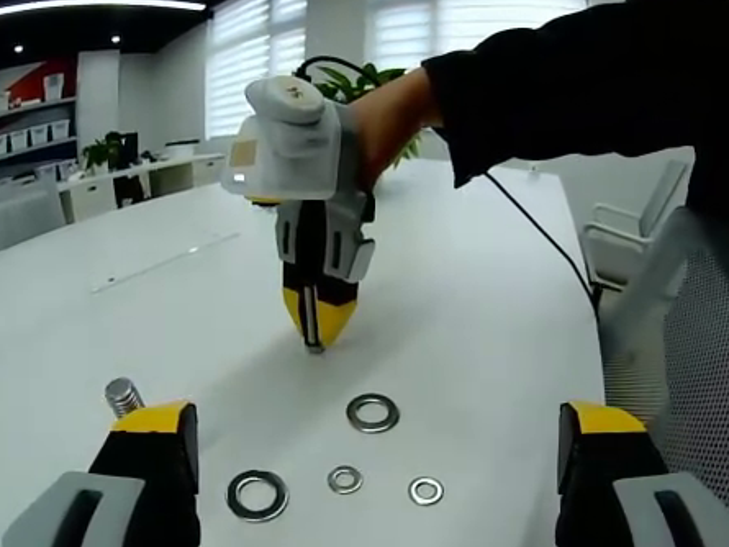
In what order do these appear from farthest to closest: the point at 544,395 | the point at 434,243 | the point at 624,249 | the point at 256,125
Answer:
the point at 624,249
the point at 434,243
the point at 544,395
the point at 256,125

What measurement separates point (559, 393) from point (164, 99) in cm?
587.4

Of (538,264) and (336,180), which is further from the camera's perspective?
(538,264)

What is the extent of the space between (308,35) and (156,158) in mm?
2042

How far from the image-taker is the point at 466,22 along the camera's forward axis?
6.167 feet

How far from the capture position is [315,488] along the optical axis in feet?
0.552

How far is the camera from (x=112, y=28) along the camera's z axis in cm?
306.3

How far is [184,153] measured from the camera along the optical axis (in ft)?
10.283

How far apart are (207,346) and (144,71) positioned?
6.151 metres

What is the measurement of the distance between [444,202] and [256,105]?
2.413 feet

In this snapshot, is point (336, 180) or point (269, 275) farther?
point (269, 275)

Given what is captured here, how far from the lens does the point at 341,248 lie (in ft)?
0.788

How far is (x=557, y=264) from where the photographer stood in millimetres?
476

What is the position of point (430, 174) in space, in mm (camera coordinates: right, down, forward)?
(260, -391, 1313)

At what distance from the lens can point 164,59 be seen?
3999mm

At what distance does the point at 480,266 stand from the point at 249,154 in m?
0.371

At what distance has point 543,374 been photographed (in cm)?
25.5

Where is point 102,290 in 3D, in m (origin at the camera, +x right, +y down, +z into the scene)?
(-0.366, 0.028, 0.382)

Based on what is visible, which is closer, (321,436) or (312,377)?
(321,436)

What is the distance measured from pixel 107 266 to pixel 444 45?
2464 mm

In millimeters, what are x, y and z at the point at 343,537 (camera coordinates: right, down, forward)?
(-11, 136, 139)

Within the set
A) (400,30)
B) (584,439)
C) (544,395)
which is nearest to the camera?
(584,439)

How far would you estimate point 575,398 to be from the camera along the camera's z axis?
222 millimetres
